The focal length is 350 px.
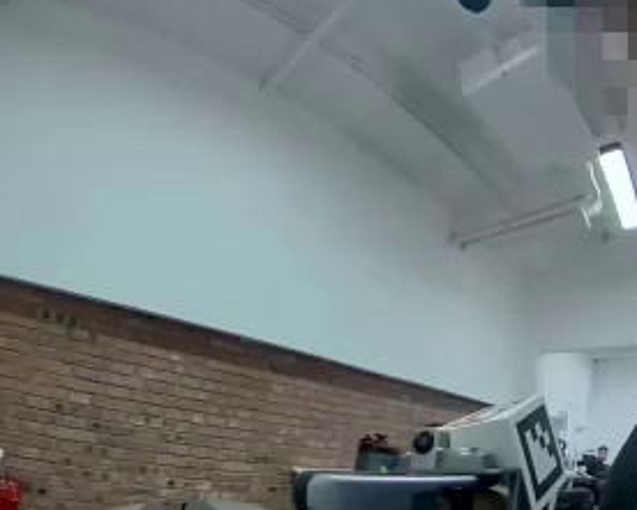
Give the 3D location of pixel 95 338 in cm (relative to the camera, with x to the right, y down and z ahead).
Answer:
(-98.3, 35.6, 131.1)

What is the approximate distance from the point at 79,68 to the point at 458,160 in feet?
9.354

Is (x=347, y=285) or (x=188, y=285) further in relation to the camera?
(x=347, y=285)

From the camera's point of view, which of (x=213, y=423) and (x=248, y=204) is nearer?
(x=213, y=423)

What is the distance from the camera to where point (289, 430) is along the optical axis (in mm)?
1909

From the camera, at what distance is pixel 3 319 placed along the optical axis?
41.06 inches

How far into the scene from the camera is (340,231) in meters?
2.432

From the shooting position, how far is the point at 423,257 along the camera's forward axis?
3.084 meters

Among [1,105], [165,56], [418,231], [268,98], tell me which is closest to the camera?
[1,105]

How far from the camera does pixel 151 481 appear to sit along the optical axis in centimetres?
128.4

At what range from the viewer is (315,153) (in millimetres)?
2488

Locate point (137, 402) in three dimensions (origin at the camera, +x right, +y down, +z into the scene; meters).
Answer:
(-0.805, 0.683, 1.356)

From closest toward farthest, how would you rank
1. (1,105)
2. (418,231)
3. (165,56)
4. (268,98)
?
(1,105), (165,56), (268,98), (418,231)

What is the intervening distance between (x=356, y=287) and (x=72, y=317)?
1749 millimetres

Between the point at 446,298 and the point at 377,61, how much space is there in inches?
76.09

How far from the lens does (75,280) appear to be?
3.965 ft

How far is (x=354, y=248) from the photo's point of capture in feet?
8.166

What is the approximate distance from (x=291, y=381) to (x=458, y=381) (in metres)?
1.780

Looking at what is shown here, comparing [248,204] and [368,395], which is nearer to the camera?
[248,204]

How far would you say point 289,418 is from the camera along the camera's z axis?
6.329ft

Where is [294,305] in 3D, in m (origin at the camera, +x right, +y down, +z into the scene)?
(-0.129, 0.283, 2.001)

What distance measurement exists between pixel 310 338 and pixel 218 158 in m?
1.143

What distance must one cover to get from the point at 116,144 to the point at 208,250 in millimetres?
709
